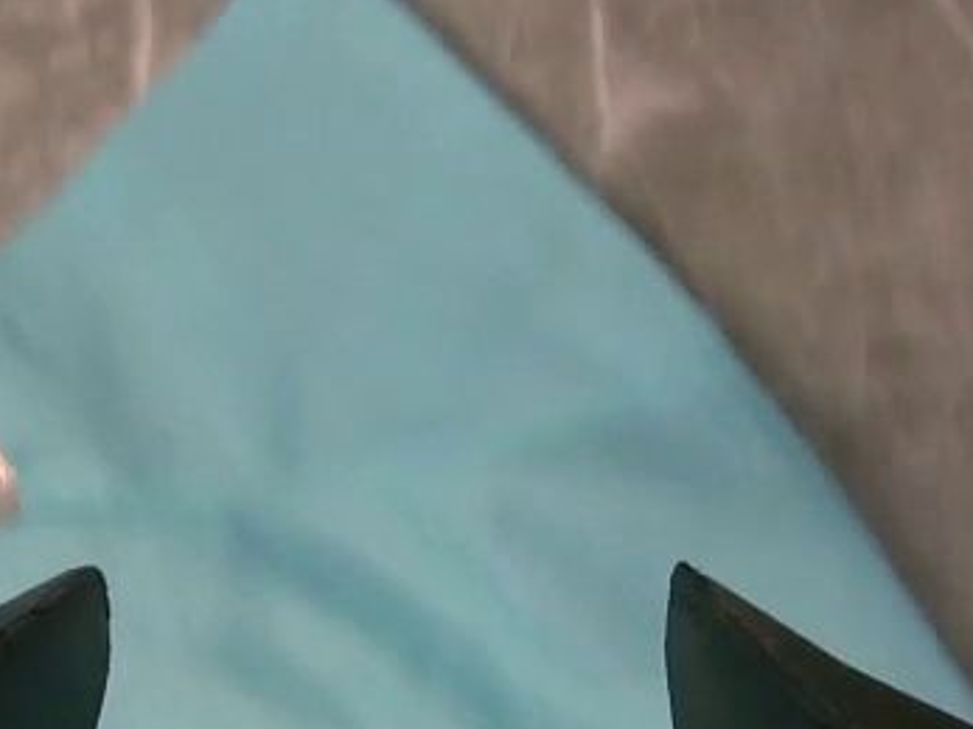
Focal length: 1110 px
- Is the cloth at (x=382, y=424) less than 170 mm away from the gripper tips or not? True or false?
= true
